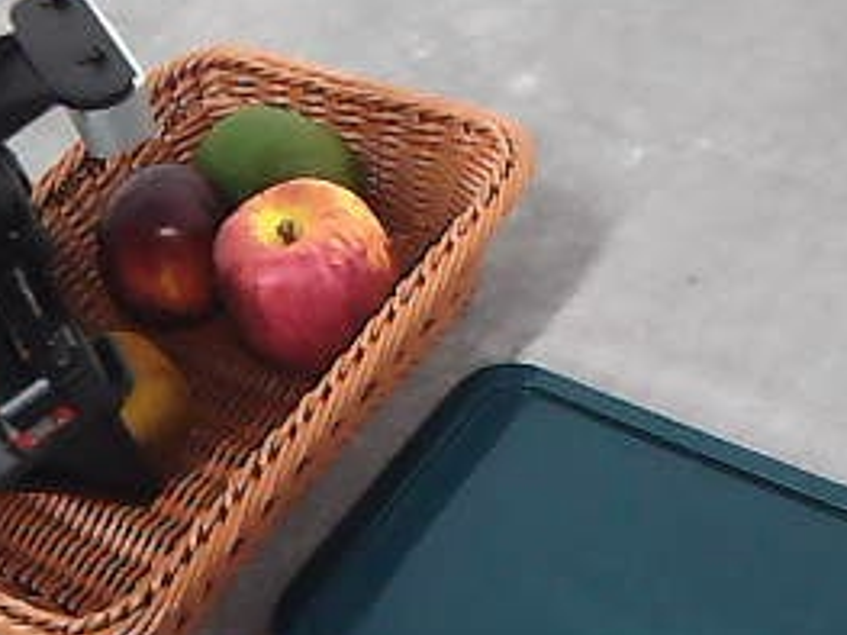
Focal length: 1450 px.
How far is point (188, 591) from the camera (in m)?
0.49
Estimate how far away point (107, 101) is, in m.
0.44
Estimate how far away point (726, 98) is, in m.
0.69
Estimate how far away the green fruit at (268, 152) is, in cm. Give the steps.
Actual size ≈ 6.3 cm
Opposite edges: (194, 162), (341, 144)
Size in pixels = √((341 − 194)² + (162 − 144)²) = 148 px
Distance = focal length × actual size ÷ size in pixels = 1450 × 6.3 ÷ 148 = 61.7 cm
